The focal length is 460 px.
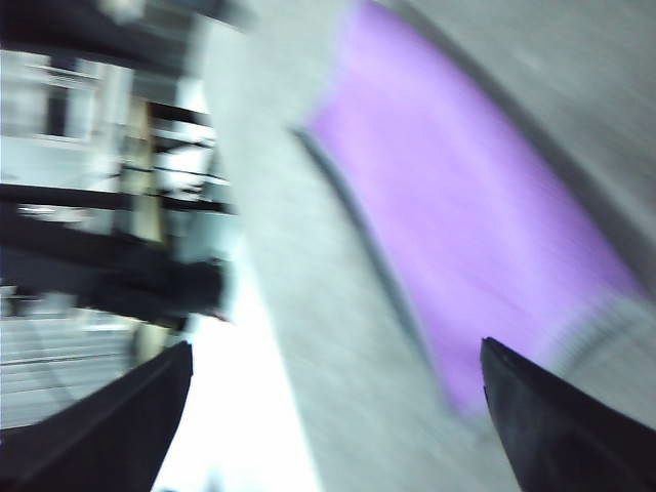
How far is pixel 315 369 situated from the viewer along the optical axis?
0.35 meters

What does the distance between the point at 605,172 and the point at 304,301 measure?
24.2cm

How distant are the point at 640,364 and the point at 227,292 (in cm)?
42.7

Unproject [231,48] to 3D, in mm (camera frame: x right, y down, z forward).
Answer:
(-125, -231, 549)

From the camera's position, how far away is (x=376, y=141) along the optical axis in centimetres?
28.6

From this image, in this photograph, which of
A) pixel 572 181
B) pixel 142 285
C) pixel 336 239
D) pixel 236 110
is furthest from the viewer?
pixel 236 110

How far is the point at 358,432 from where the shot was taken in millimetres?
297

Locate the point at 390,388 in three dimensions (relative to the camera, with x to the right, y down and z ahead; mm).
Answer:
(31, 85, 273)

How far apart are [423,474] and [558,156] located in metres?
0.17

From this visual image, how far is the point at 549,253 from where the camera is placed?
17.8 centimetres

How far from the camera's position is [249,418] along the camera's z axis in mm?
448

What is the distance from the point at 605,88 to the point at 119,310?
17.95 inches

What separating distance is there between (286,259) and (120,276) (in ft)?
0.58

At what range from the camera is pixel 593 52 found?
178 mm

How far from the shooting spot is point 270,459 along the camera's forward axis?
0.40m

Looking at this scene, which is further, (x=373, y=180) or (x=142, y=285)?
(x=142, y=285)

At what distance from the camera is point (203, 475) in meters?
0.56

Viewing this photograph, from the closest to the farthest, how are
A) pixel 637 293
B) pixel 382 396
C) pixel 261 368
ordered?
pixel 637 293 < pixel 382 396 < pixel 261 368

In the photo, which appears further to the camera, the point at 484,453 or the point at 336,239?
the point at 336,239

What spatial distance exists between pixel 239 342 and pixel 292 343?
0.12 metres

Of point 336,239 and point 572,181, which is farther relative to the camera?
point 336,239

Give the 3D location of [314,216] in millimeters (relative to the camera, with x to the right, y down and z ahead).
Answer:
(-18, -22, 363)

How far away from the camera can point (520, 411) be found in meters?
0.10
